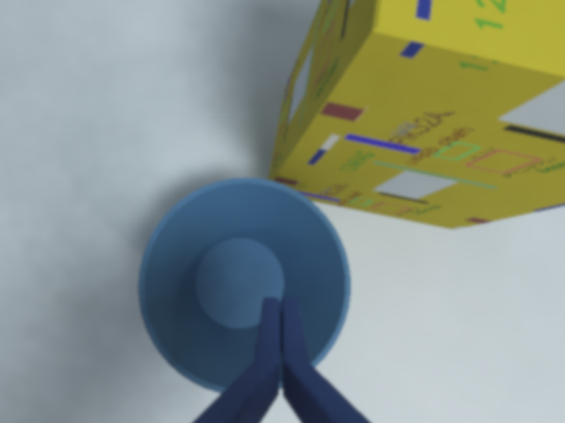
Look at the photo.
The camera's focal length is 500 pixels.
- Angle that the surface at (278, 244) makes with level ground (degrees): 63 degrees
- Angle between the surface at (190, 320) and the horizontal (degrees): 64 degrees
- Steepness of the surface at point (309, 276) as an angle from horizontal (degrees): 64 degrees
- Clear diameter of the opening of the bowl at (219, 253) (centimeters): 9.3 centimeters
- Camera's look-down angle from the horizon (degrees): 78 degrees
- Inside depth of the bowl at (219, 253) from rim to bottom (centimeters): 4.6 centimeters
